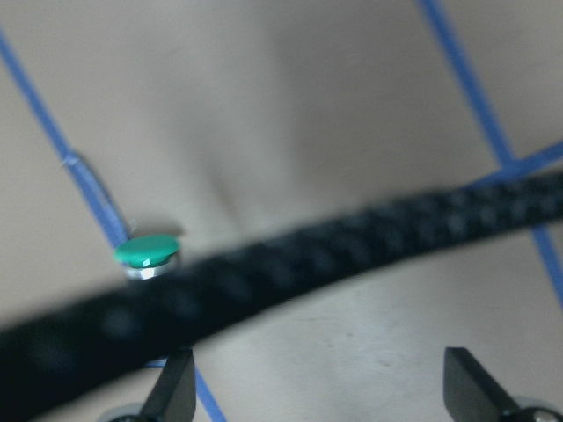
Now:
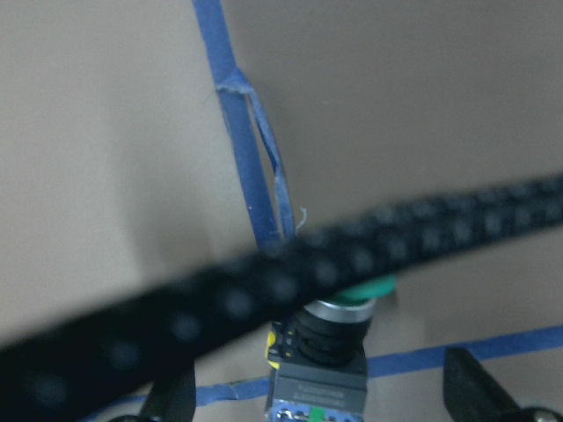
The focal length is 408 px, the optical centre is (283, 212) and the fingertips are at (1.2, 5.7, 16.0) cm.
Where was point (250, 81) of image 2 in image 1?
[77, 154]
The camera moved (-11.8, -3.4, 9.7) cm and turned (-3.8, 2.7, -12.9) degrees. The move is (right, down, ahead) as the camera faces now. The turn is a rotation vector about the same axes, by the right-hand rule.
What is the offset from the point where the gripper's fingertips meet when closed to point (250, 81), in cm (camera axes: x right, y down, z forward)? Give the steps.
In image 1: (77, 154)
Lens distortion: small
With the camera's turn undone = (77, 154) rotated by (3.8, -2.7, 12.9) degrees = (71, 76)
Parallax in x = 71 − 250 = -179 px
Pixels from centre = 71 − 283 = -212 px
Depth = (focal length × move right − pixels from centre × move ahead) ÷ parallax = (408 × (-11.8) − (-212) × 9.7) ÷ (-179) = (-4814.4 − (-2056.4)) ÷ (-179) = -2758 ÷ (-179) = 15.4 cm
Right of the camera = (x − centre x) × depth ÷ focal length = (250 − 283) × 15.4 ÷ 408 = -1.2 cm
Down from the camera = (y − centre y) × depth ÷ focal length = (81 − 212) × 15.4 ÷ 408 = -4.9 cm
Offset = (right, down, depth) − fingertips = (-1.2, -4.9, 15.4) − (1.2, 5.7, 16.0) = (-2.4, -10.6, -0.6) cm
If I closed now, would that point be between the fingertips? no
